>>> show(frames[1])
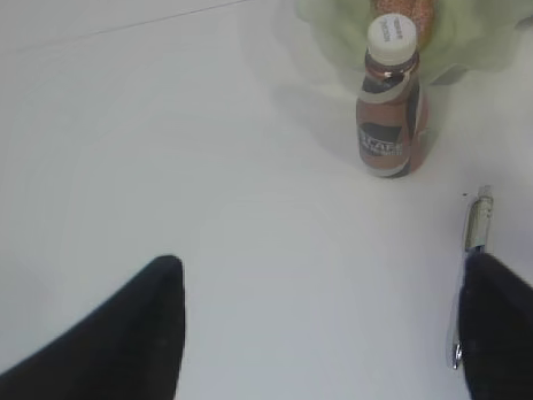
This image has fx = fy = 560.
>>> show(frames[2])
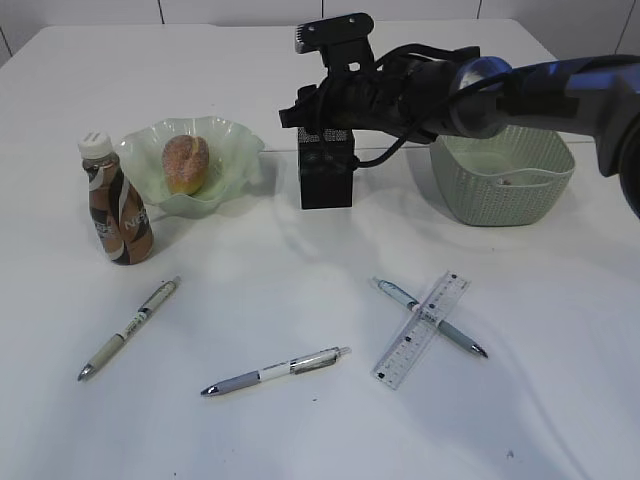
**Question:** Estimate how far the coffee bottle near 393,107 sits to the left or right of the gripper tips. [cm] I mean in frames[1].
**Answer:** I'd say 5.5 centimetres to the right.

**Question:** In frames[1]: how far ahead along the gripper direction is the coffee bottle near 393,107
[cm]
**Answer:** About 28.5 centimetres along the axis.

